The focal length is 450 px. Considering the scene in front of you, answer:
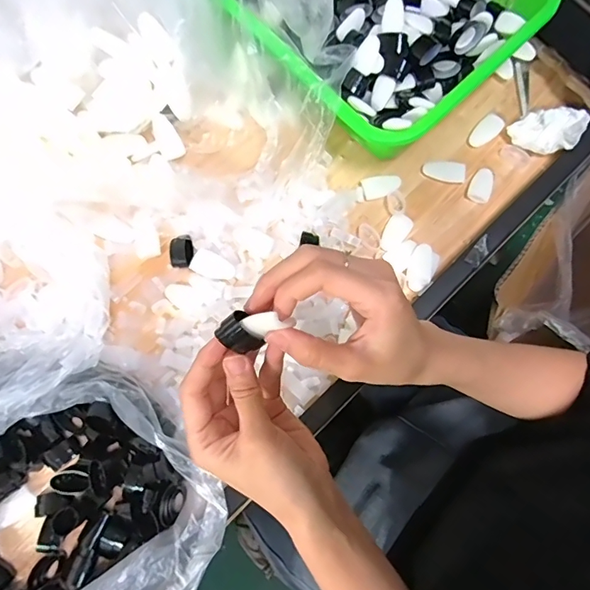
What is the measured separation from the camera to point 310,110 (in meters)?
0.446

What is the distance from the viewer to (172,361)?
1.450 feet

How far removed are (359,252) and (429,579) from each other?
30.5 centimetres

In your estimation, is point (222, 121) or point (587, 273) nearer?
point (222, 121)

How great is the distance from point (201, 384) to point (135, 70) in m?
0.371

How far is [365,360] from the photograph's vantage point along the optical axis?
0.875ft

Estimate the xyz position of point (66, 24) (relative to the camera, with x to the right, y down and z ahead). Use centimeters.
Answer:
(-22.1, -26.1, 48.2)

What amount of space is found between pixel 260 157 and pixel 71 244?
0.219 metres

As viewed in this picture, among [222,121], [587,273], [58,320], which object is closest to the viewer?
[58,320]

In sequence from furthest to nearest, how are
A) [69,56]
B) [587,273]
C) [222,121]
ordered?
[587,273] → [222,121] → [69,56]

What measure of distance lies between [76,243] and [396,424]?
403 millimetres

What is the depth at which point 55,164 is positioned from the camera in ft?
1.649

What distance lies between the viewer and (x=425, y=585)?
1.057 ft

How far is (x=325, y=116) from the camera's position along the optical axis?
1.442 ft

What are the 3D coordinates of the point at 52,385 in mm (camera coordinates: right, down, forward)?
(-198, 76, 376)

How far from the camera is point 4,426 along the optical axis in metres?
0.358

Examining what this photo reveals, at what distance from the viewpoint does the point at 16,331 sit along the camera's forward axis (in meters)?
0.452

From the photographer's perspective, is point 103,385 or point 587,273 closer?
point 103,385

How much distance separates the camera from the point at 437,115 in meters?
0.453

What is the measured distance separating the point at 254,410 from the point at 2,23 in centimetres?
45.0

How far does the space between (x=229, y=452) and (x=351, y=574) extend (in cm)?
13.1

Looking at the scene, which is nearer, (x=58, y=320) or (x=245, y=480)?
(x=245, y=480)

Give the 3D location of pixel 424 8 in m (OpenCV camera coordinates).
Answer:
(0.141, -0.307, 0.510)
